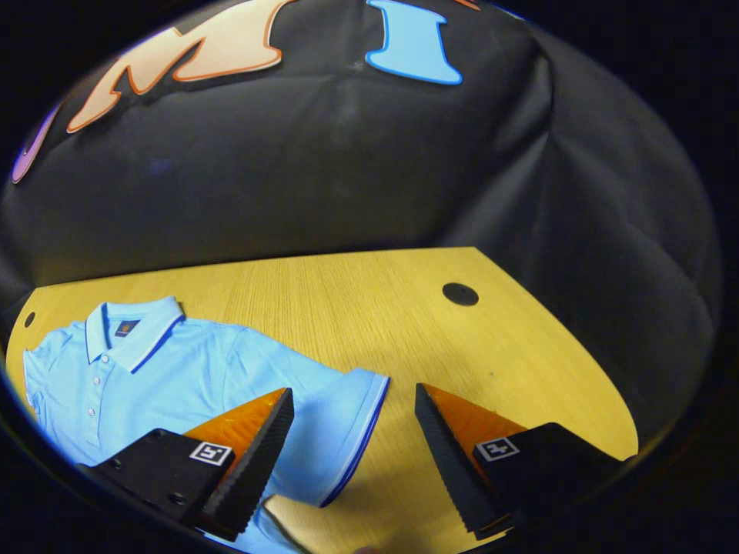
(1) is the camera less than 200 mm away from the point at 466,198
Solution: No.
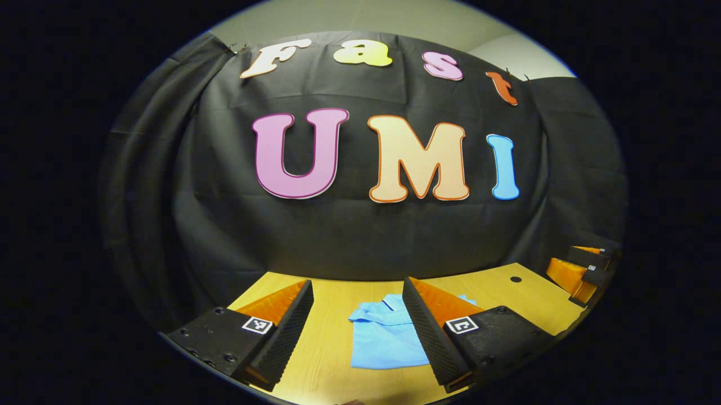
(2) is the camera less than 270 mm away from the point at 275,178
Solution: No.
